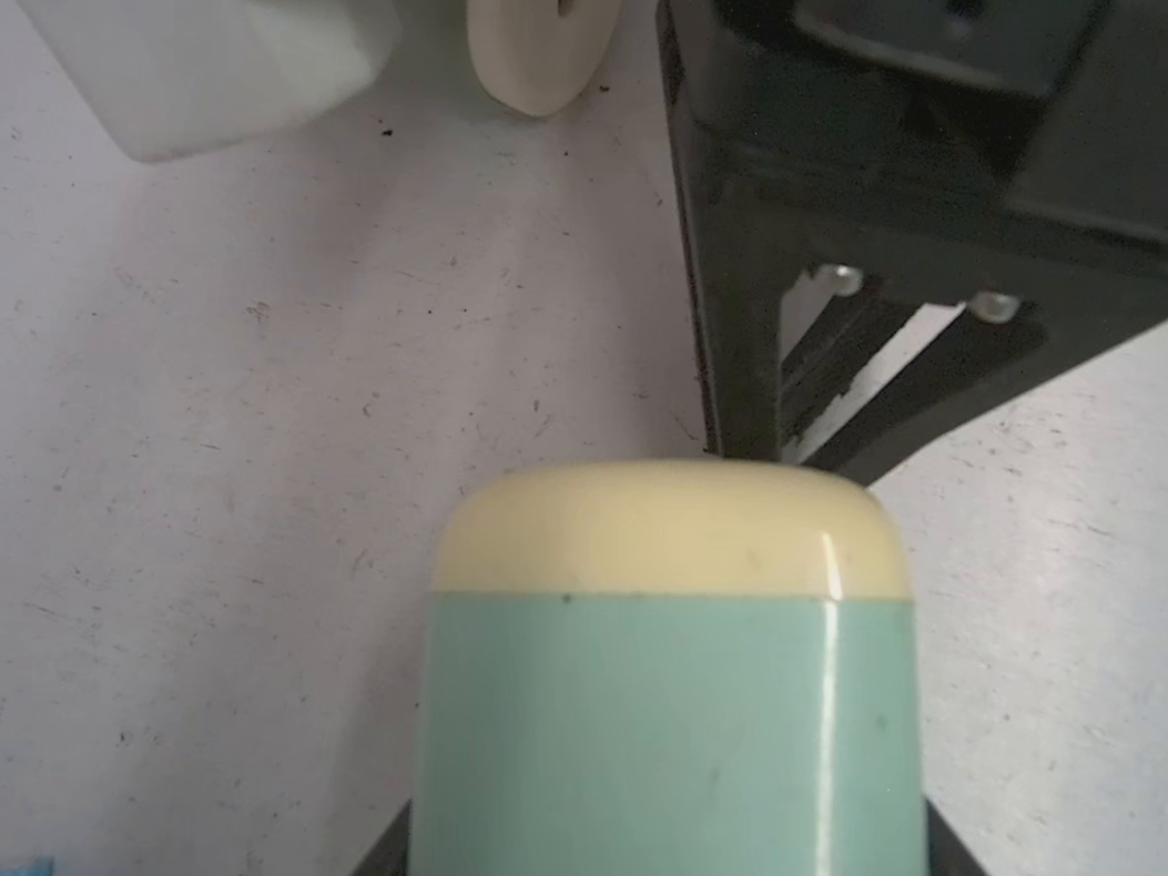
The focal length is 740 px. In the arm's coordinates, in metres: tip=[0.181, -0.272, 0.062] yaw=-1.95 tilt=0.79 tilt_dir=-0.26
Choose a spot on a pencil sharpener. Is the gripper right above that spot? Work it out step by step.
Pencil sharpener: pixel (671, 714)
Going straight down, the gripper lands at: (664, 755)
Offset right in the picture: about 0.007 m
Offset up in the picture: about 0.013 m
Picture right, in the arm's axes = (cos(yaw), sin(yaw)) = (cos(-1.95), sin(-1.95)) = (-0.370, -0.929)
Picture up, in the arm's axes = (-sin(yaw), cos(yaw)) = (0.929, -0.370)
Move = offset right * picture right + offset up * picture up = 0.007 * (-0.370, -0.929) + 0.013 * (0.929, -0.370) = (0.009, -0.011) m
Target = tip + move = (0.181, -0.272) + (0.009, -0.011) = (0.190, -0.283) m
Distance to move = sqrt(0.009^2 + (-0.011)^2) = 0.014 m
Lined up (within 0.02 m)? 0.014 < 0.02, so yes
